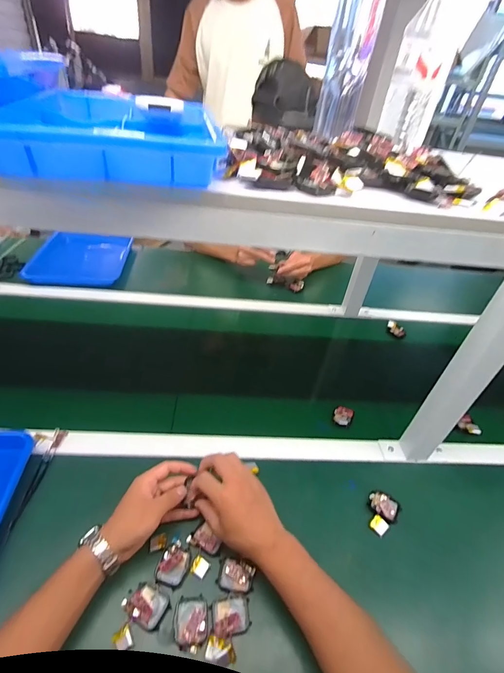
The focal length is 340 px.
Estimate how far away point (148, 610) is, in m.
0.40
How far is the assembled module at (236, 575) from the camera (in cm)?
44.2
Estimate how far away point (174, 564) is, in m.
0.44
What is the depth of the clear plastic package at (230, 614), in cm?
40.9
